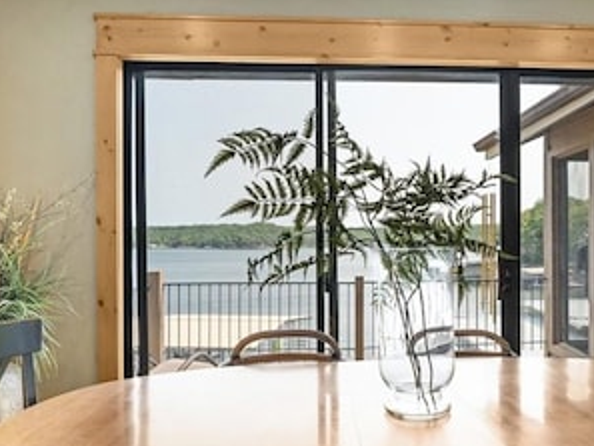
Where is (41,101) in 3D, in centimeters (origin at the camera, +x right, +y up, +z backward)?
(-114, 55, -313)

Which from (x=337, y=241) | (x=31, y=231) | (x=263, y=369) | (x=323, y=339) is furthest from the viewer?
(x=31, y=231)

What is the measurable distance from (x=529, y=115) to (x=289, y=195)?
81.9 inches

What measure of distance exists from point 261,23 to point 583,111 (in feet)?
5.51

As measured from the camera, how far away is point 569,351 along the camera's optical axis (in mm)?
3312

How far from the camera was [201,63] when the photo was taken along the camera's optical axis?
315cm

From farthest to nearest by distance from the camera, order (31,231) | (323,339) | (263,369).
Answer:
(31,231)
(323,339)
(263,369)

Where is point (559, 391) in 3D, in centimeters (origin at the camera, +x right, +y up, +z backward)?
(70, -45, -165)

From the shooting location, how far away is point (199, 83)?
10.5 feet

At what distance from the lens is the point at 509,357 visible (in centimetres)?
232

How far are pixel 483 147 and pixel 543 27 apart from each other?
0.63 m

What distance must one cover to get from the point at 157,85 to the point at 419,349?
2196 mm

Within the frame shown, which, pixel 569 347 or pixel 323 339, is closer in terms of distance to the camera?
pixel 323 339

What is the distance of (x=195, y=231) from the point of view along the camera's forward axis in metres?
3.22

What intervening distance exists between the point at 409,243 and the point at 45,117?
2.22 m

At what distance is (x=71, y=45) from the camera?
10.2 ft

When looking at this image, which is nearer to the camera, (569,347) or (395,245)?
(395,245)

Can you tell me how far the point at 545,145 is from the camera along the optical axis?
126 inches

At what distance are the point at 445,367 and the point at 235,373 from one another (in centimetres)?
76

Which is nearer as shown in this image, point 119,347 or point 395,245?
point 395,245

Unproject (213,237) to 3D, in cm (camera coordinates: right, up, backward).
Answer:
(-39, -7, -321)

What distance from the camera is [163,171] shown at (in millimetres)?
3228

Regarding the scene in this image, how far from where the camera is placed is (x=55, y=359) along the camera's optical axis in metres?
3.09
